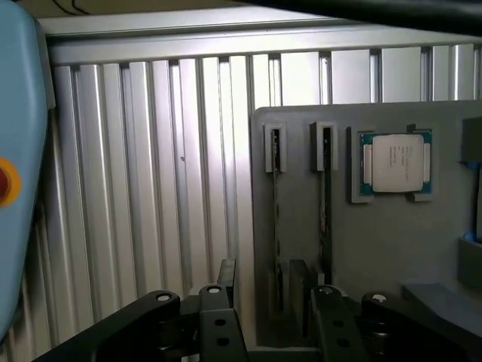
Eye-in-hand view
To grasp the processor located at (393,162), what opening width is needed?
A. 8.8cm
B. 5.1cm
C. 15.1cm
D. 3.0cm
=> B.
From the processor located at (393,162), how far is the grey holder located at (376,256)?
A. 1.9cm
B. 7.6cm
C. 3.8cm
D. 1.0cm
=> B.
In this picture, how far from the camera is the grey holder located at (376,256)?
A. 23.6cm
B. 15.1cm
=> A.
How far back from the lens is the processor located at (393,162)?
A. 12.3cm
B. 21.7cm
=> B.
